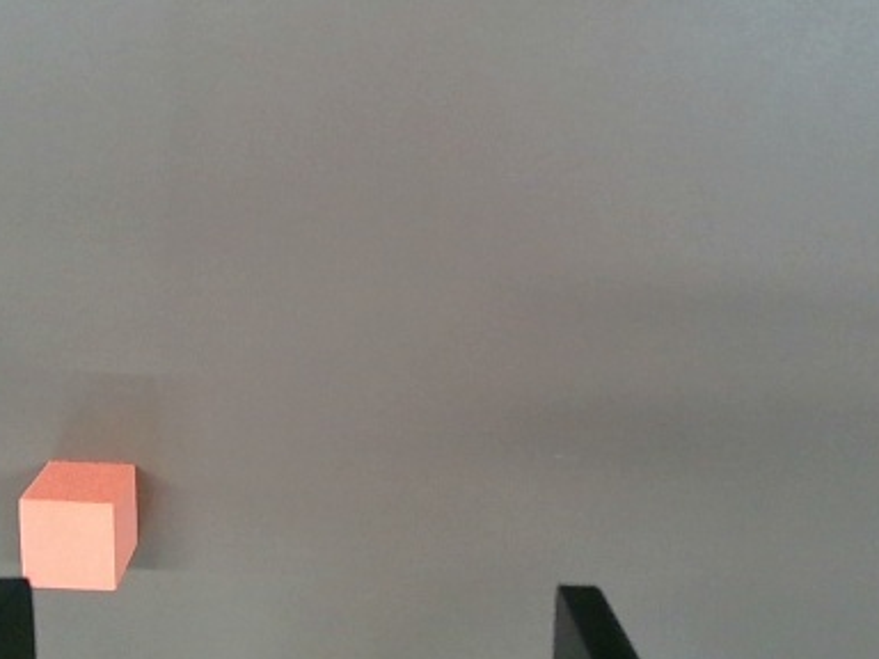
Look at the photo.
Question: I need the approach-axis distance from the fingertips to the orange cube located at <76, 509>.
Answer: Around 38.9 centimeters to go.

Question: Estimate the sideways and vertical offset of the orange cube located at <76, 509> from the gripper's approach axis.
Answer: It's 16.7 centimeters left and 13.3 centimeters down.

